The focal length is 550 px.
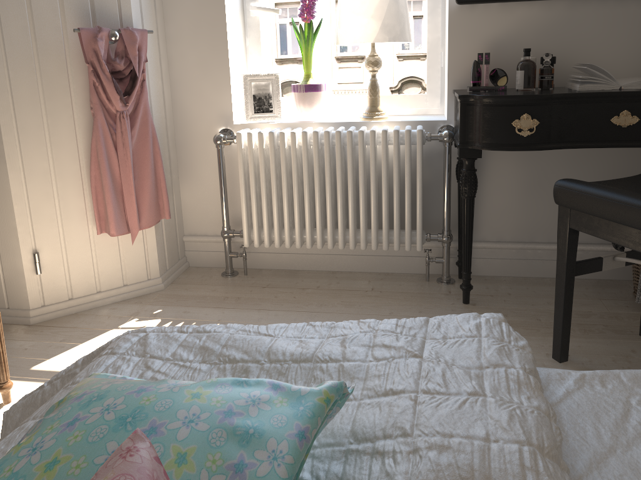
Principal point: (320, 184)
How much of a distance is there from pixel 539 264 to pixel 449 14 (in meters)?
1.13

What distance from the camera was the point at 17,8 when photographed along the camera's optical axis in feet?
6.46

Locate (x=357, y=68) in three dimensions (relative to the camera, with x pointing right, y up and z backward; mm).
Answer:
(174, 551, -2617)

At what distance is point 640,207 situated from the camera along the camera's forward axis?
1380mm

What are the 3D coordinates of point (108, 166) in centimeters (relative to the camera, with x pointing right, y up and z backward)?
(-83, 7, -216)

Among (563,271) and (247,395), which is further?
(563,271)

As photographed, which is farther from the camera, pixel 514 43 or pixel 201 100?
pixel 201 100

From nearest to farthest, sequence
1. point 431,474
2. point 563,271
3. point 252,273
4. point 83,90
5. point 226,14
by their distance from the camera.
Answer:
point 431,474 → point 563,271 → point 83,90 → point 226,14 → point 252,273

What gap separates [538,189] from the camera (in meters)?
2.35

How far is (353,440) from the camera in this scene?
0.64m

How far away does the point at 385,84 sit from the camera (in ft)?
8.56

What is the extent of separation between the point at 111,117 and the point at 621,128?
1.88 meters

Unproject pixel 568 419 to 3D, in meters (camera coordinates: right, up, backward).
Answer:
(0.33, -0.31, -0.73)

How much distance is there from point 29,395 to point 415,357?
2.42 feet

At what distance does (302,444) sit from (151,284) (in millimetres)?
2038

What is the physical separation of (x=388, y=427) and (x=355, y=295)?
5.51ft

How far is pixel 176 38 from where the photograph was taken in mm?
2476

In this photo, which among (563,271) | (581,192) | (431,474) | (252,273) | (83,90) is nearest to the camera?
(431,474)

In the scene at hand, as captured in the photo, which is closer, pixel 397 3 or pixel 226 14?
pixel 397 3

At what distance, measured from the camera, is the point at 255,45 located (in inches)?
105

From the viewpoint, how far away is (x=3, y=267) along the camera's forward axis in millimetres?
2127

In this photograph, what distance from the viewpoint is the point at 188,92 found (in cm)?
252

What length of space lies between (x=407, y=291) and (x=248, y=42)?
1401 mm
